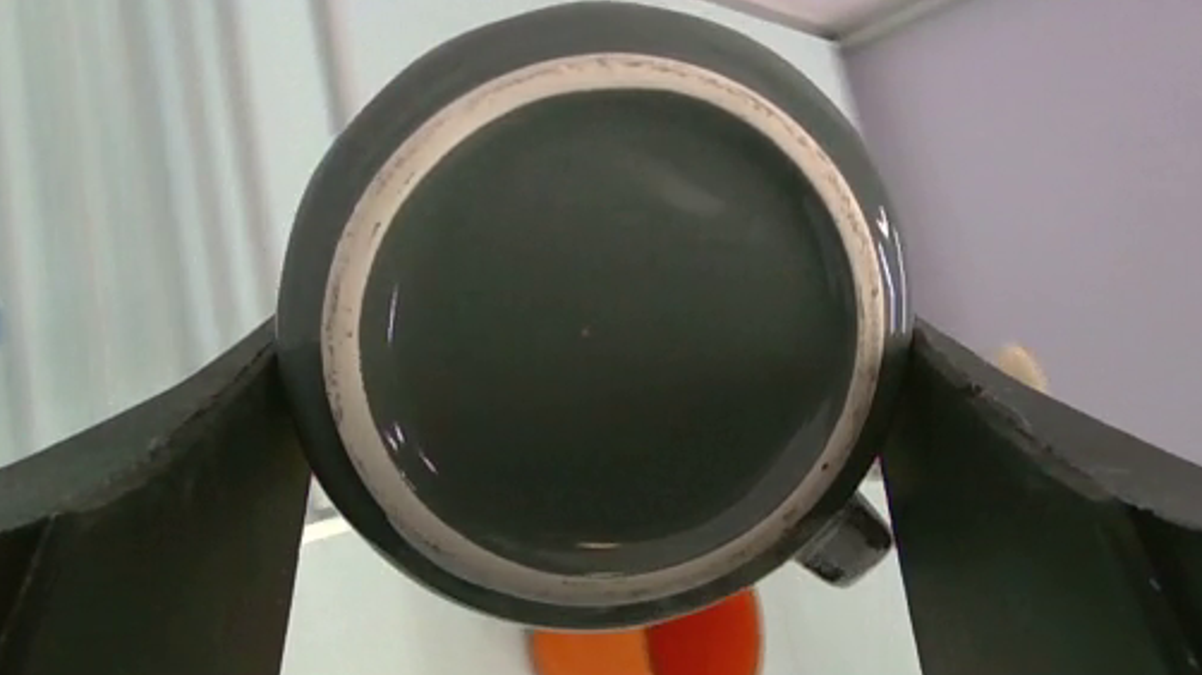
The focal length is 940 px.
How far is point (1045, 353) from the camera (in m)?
0.86
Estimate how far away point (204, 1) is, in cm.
44.1
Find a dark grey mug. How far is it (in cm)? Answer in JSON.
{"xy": [592, 314], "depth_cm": 11.3}
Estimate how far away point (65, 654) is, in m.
0.08
